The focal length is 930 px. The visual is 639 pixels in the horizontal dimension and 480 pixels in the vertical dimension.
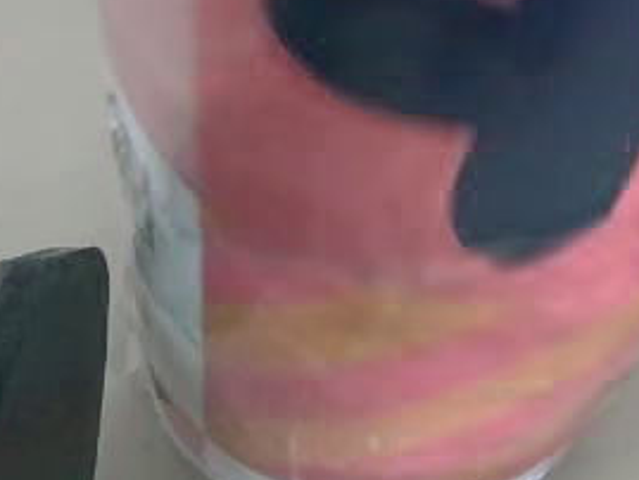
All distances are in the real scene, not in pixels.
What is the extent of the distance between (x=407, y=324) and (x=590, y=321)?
2.0cm

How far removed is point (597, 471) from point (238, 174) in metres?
0.065

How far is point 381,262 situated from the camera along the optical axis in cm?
6.8

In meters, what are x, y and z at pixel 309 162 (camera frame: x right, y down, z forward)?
(-0.001, -0.005, 0.063)

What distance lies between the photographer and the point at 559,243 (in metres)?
0.071

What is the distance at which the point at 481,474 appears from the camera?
0.318 ft

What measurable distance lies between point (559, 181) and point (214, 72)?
0.025 meters

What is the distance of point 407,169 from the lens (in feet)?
0.197

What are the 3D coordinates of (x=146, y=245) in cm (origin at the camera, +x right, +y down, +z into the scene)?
(-1.6, 0.0, 8.6)

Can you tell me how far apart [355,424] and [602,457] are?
0.040 meters

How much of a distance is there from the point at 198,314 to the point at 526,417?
0.033m

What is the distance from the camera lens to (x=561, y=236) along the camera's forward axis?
70 millimetres

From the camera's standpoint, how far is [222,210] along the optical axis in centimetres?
7.2

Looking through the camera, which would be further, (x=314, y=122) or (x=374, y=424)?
(x=374, y=424)

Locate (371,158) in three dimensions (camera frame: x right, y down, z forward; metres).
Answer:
(0.003, -0.005, 0.060)

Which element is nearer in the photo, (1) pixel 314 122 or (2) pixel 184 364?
(1) pixel 314 122

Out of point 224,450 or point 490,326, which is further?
point 224,450

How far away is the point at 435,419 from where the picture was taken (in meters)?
0.084

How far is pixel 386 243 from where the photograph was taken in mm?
66

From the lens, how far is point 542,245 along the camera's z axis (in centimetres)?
7.0
